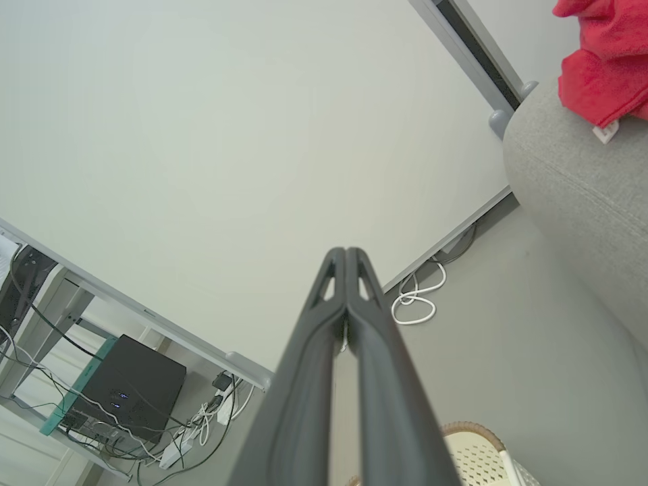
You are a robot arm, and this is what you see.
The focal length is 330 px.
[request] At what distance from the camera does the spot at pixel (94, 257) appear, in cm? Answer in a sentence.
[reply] Its depth is about 88.1 centimetres.
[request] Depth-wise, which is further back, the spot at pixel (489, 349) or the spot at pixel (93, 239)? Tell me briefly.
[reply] the spot at pixel (93, 239)
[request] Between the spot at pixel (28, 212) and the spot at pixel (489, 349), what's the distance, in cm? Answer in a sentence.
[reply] I get 108.6 centimetres.
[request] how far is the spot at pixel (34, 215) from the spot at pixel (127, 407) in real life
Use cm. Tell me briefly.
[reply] Close to 146.4 centimetres.
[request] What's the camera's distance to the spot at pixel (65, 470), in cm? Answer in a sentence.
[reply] That's 244.8 centimetres.
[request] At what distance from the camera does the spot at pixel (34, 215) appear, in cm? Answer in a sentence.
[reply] It's about 82.1 centimetres away.
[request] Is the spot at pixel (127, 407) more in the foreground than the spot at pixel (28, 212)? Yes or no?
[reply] no
